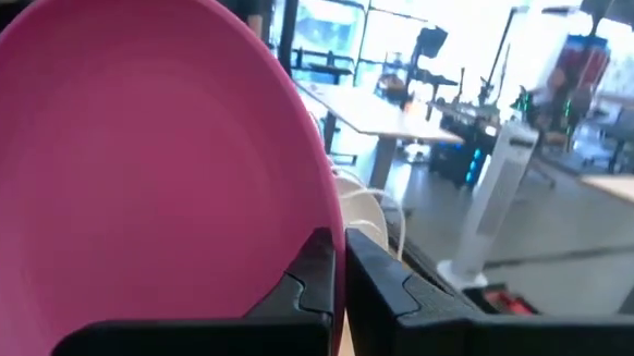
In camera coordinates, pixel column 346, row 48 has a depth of 3.88 metres.
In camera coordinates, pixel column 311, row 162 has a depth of 0.11 metres.
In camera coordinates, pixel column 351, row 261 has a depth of 0.08 metres.
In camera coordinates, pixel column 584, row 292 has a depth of 2.16 metres.
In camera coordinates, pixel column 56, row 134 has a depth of 0.15 metres.
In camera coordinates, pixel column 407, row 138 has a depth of 2.14 metres.
